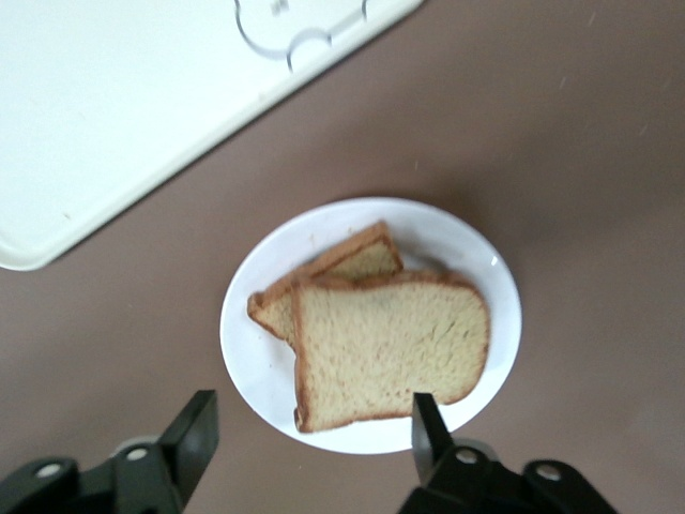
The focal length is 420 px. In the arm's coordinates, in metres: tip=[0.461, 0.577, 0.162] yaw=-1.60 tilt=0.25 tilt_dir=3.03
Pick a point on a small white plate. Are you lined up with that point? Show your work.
Small white plate: at (263, 363)
Where the gripper would land: (331, 278)
Gap right in the picture ~ -0.057 m
Gap up in the picture ~ -0.085 m
Picture right, in the arm's axes = (cos(yaw), sin(yaw)) = (cos(-1.60), sin(-1.60)) = (-0.029, -1.000)
Picture up, in the arm's axes = (-sin(yaw), cos(yaw)) = (1.000, -0.029)
Move = gap right * picture right + gap up * picture up = -0.057 * (-0.029, -1.000) + (-0.085) * (1.000, -0.029) = (-0.083, 0.059) m
Goal = tip + move = (0.461, 0.577) + (-0.083, 0.059) = (0.378, 0.636) m
Distance to move = sqrt((-0.083)**2 + 0.059**2) = 0.102 m
Lined up (within 0.02 m)? 0.102 >= 0.02, so no
